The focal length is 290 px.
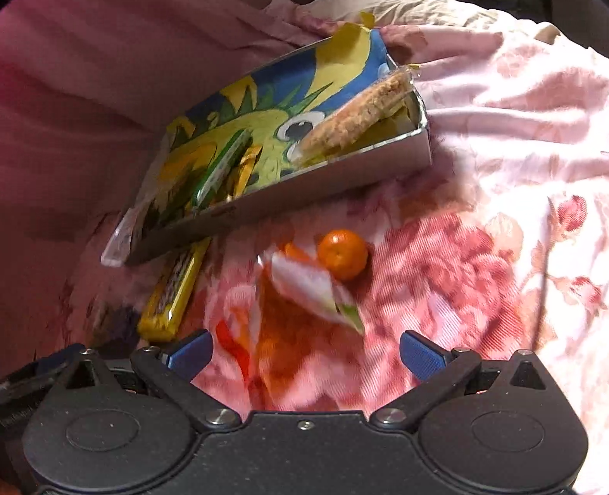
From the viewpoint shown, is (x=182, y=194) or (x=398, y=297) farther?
(x=182, y=194)

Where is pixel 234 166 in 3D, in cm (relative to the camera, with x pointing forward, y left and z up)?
(27.5, 6.9, 8.1)

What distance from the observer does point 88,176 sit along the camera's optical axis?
41.2cm

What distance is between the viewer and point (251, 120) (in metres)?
0.34

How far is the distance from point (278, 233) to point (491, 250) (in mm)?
158

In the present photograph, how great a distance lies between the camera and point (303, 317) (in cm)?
19.3

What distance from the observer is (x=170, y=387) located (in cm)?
6.4

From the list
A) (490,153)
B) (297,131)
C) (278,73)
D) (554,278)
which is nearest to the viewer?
(554,278)

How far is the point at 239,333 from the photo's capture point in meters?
0.20

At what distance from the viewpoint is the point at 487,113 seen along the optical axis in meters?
0.20

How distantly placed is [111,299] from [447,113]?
39.1 centimetres

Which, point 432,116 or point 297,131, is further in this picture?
point 297,131

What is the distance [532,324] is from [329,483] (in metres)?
0.15

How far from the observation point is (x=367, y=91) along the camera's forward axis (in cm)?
18.1

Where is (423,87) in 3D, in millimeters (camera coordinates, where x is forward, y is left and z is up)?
(242, -119, 162)

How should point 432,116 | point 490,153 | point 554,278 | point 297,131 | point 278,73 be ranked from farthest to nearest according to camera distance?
1. point 278,73
2. point 297,131
3. point 432,116
4. point 490,153
5. point 554,278

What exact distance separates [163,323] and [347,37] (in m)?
0.38

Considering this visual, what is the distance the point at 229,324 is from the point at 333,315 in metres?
0.10

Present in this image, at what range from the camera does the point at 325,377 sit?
162 millimetres

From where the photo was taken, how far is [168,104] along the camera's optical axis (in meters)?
0.46

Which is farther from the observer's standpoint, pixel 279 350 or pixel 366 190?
pixel 366 190

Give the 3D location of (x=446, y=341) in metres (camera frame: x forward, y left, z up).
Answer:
(0.145, -0.081, -0.053)
